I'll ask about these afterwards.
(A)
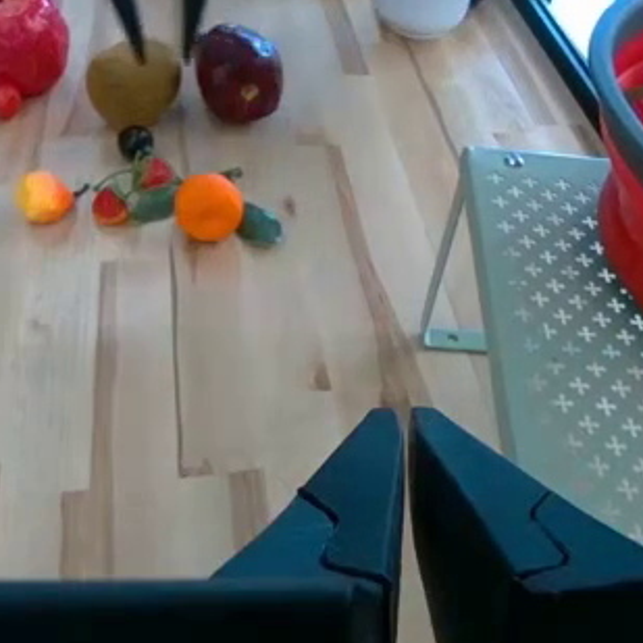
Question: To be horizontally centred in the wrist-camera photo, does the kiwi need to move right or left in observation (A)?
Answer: right

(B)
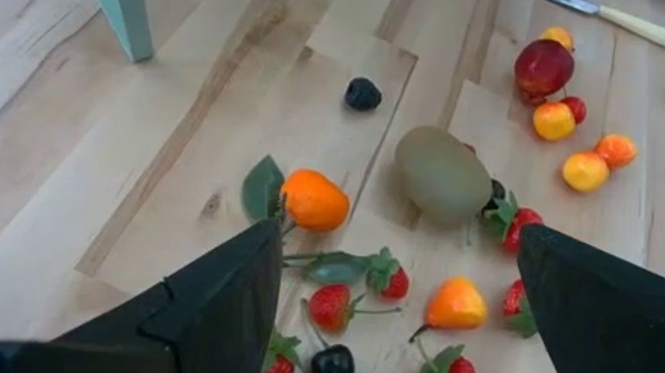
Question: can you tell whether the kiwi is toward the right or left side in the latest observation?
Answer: right

